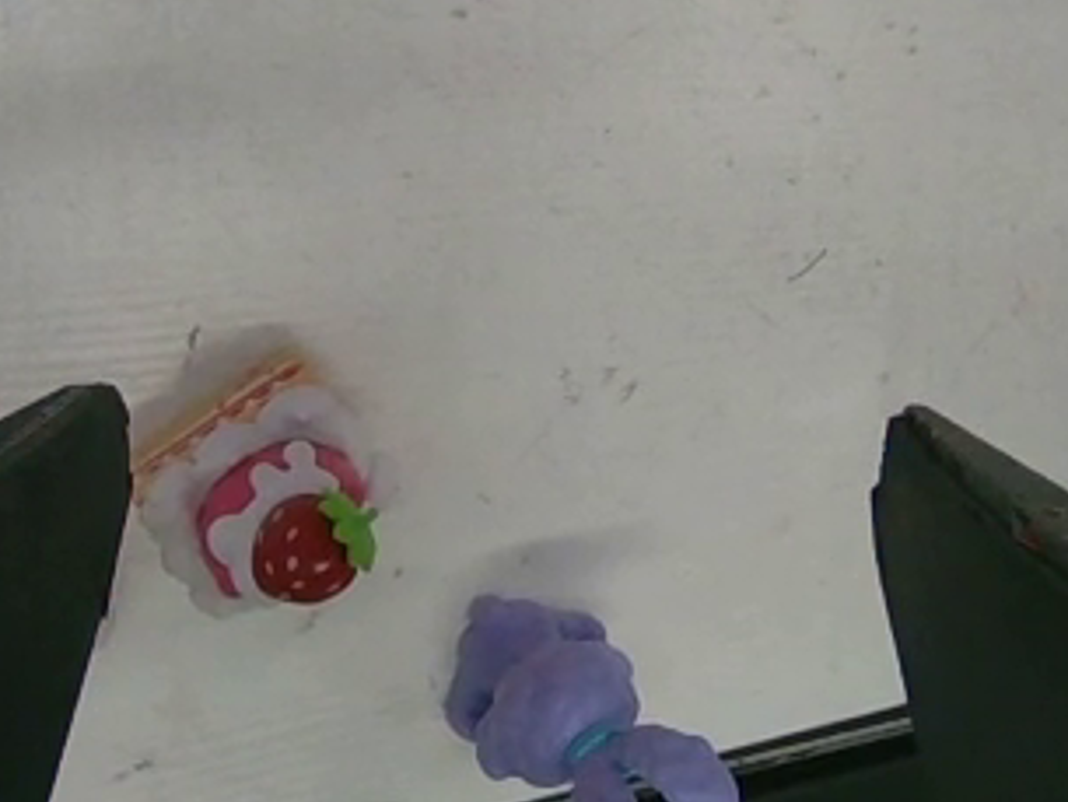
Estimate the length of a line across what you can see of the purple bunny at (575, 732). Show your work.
Actual span ≈ 3.4 cm
Opposite edges: (524, 780), (632, 681)
Span in pixels = √((632 − 524)² + (780 − 681)²) = 147 px
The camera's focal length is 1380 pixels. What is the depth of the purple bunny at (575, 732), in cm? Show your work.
Depth = focal length × actual span ÷ span in pixels = 1380 × 3.4 ÷ 147 = 31.9 cm
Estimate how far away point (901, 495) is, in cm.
13.8
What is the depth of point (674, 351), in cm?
36.7
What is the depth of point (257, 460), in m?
0.285
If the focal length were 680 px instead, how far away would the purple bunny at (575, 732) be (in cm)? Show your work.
Depth = focal length × actual span ÷ span in pixels = 680 × 3.4 ÷ 147 = 15.7 cm
